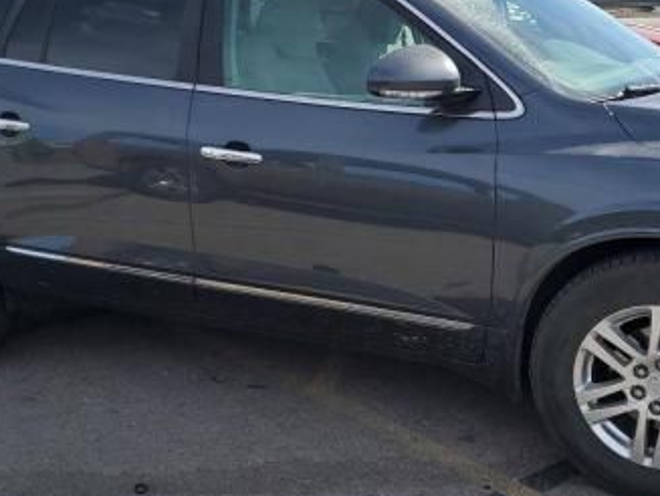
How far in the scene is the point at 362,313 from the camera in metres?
3.76

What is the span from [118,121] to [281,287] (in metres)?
0.89

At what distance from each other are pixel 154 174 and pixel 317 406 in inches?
43.9

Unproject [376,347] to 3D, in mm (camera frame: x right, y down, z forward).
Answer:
(168, 358, 3813)

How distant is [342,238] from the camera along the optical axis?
369 centimetres

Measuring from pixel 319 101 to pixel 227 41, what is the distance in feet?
1.56

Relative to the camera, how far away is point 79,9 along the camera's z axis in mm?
4314

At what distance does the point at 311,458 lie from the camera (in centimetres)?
384

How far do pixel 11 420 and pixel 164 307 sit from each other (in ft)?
2.45

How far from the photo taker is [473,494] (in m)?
3.52

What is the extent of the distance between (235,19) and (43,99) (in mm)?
885

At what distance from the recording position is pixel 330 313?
3828 millimetres

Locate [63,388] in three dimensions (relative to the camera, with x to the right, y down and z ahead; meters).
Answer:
(-1.12, 0.59, 4.60)

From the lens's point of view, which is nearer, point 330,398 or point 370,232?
point 370,232

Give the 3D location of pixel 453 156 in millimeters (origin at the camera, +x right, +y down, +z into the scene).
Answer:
(403, -300, 3457)

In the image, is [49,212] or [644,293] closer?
[644,293]

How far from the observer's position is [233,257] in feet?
13.0

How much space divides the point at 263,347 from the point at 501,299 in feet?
5.52

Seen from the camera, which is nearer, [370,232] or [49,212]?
[370,232]

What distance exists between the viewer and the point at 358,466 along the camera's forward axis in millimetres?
3758

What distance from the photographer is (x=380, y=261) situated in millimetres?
3646
